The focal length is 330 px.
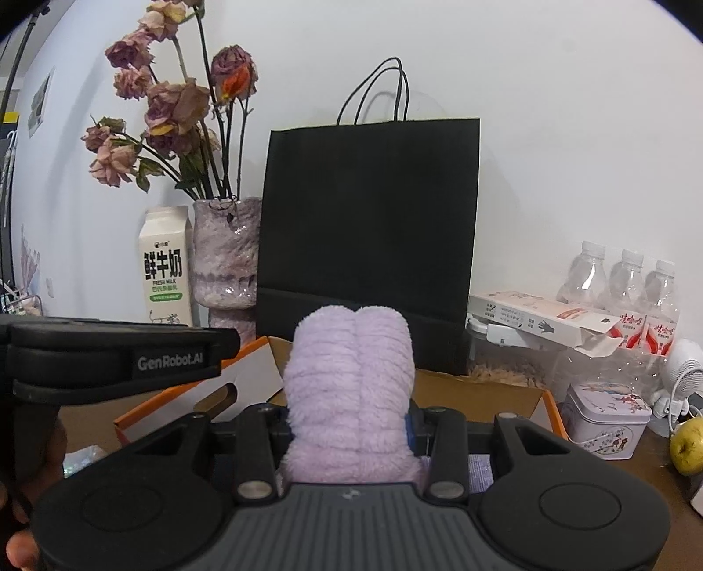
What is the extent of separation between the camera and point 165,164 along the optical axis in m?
0.392

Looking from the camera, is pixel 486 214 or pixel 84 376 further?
pixel 486 214

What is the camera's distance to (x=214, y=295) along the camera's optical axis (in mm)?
401

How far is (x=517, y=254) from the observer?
0.374 m

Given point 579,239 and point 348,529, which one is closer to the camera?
point 348,529

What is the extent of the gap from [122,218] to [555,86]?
36.08 inches

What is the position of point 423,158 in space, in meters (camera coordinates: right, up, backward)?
(0.068, 0.152, -0.282)

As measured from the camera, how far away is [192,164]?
1.192ft

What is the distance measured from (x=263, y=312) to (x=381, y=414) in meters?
0.333

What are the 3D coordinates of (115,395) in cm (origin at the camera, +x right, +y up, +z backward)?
(-6.7, -2.2, -7.2)

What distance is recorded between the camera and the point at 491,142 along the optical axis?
346 mm

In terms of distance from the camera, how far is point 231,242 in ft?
1.261

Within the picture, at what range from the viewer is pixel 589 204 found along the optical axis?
317 millimetres

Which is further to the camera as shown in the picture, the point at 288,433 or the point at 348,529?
the point at 288,433

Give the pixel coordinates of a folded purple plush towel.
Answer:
[349, 387]

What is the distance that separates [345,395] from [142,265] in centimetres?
42.5

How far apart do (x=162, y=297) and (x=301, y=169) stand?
26.0 centimetres

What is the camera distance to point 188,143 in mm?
311
